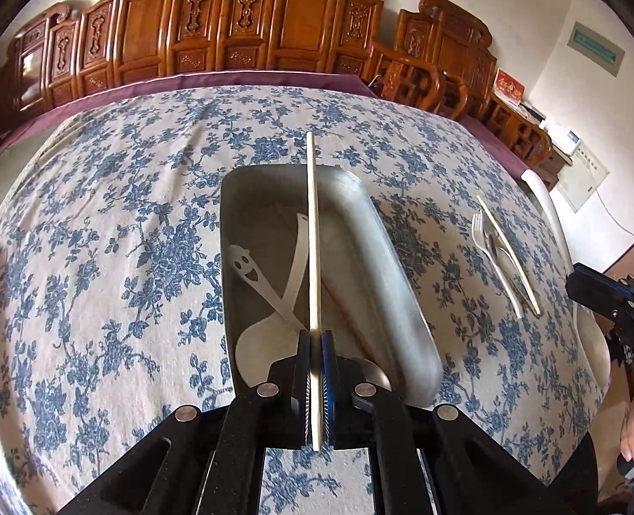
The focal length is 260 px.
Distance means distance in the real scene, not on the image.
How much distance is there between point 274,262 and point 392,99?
93.4 cm

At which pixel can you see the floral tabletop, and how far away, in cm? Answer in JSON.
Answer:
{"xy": [102, 281], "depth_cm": 17.7}

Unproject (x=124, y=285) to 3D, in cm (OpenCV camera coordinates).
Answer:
(-16.4, 2.1, 18.0)

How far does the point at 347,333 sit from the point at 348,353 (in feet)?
0.056

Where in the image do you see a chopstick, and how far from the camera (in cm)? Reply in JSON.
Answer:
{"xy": [313, 247], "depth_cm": 14.8}

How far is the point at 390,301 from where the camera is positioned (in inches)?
7.66

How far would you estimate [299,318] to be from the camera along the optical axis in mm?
195

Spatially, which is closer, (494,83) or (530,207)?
(530,207)

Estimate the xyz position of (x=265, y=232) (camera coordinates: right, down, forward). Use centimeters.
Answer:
(-4.8, -2.3, 24.1)

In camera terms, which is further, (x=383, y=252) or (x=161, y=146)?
(x=161, y=146)

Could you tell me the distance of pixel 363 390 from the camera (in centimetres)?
7.7

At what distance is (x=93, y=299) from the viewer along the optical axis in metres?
0.165

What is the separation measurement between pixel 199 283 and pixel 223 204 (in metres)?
0.067

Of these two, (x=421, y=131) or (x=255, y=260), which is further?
(x=421, y=131)

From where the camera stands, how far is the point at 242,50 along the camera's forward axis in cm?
83.6

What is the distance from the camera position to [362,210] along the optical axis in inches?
8.95

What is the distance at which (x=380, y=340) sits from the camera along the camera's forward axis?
0.201 m

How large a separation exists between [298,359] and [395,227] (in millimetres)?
224

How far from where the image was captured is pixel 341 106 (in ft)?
1.558
